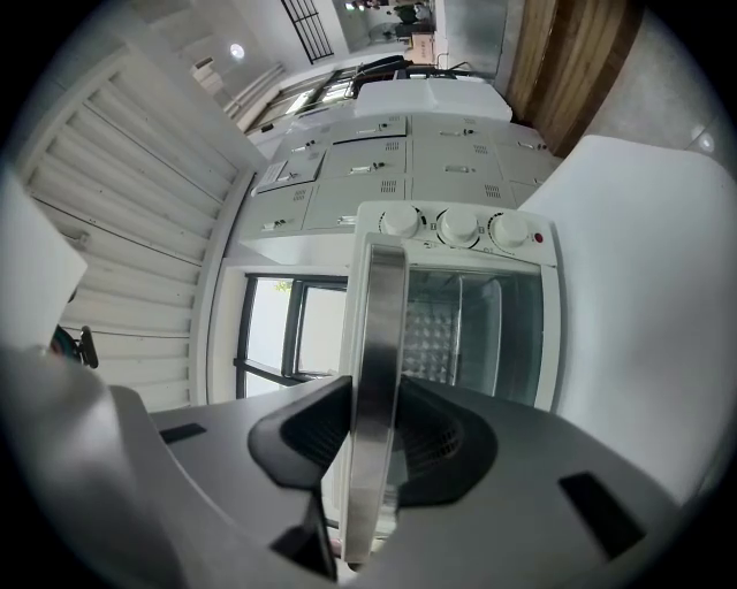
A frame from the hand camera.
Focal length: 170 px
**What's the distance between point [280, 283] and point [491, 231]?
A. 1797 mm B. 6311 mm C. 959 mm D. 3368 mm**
A

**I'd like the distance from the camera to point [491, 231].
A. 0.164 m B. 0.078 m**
A

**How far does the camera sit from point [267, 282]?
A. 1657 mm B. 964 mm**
A

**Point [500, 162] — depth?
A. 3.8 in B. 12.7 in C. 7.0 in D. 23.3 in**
D

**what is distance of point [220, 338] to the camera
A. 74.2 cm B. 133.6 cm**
B

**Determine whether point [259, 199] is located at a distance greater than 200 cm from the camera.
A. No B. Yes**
A

